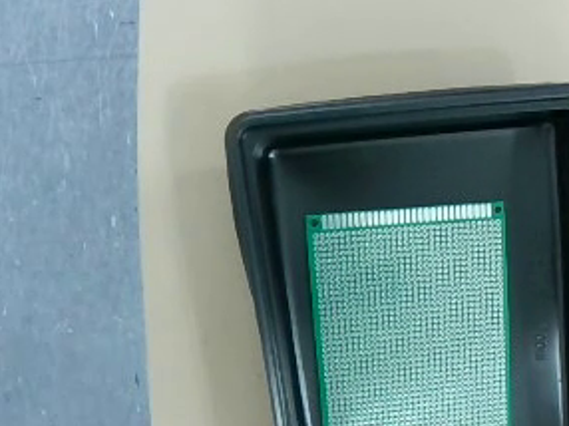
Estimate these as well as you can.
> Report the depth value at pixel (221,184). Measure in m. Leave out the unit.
0.276
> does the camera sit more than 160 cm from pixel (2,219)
No.
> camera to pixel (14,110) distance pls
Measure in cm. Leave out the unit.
111.6
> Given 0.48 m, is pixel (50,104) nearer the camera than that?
No.
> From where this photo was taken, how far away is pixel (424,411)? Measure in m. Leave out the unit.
0.282
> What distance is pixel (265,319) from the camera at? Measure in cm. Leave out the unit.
24.9
